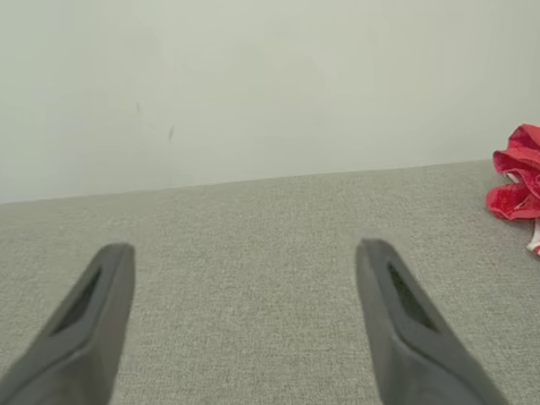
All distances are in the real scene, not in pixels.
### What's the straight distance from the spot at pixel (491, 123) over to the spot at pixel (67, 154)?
509 mm

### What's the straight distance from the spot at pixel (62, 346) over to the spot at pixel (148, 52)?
604 mm

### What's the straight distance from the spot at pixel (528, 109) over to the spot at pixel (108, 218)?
480 mm

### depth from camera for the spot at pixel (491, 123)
653 mm

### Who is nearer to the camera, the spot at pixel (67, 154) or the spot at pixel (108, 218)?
the spot at pixel (108, 218)

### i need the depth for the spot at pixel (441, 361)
79 mm

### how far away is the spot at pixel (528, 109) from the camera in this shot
644 mm

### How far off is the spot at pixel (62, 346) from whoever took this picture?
82 mm

